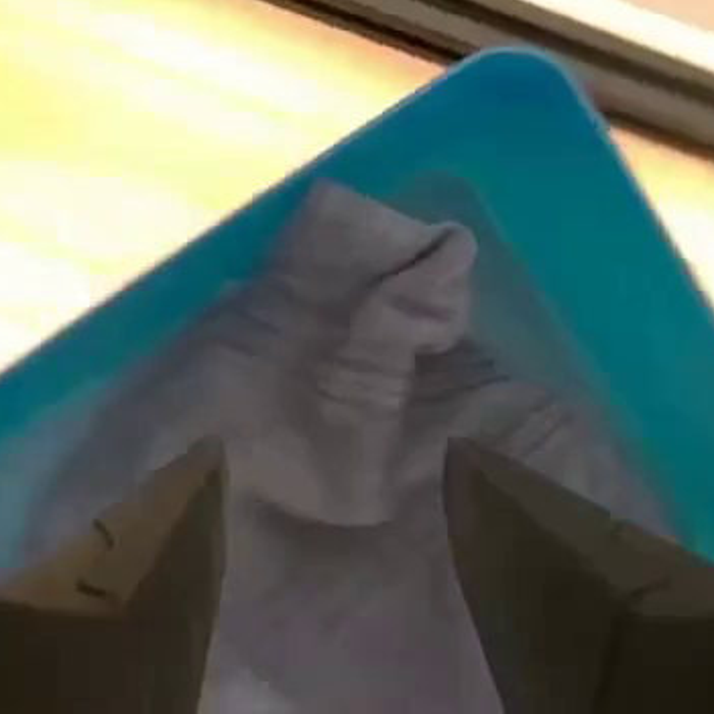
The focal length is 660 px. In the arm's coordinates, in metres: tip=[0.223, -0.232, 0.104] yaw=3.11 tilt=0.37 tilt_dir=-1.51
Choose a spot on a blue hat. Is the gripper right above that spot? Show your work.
Blue hat: at (344, 450)
Going straight down, the gripper lands at: (323, 411)
Gap right in the picture ~ 0.007 m
Gap up in the picture ~ -0.013 m
Picture right, in the arm's axes = (cos(yaw), sin(yaw)) = (cos(3.11), sin(3.11)) = (-1.000, 0.032)
Picture up, in the arm's axes = (-sin(yaw), cos(yaw)) = (-0.032, -1.000)
Move = gap right * picture right + gap up * picture up = 0.007 * (-1.000, 0.032) + (-0.013) * (-0.032, -1.000) = (-0.007, 0.013) m
Target = tip + move = (0.223, -0.232) + (-0.007, 0.013) = (0.216, -0.219) m
Distance to move = sqrt((-0.007)**2 + 0.013**2) = 0.015 m
Lined up (within 0.02 m)? 0.015 < 0.02, so yes
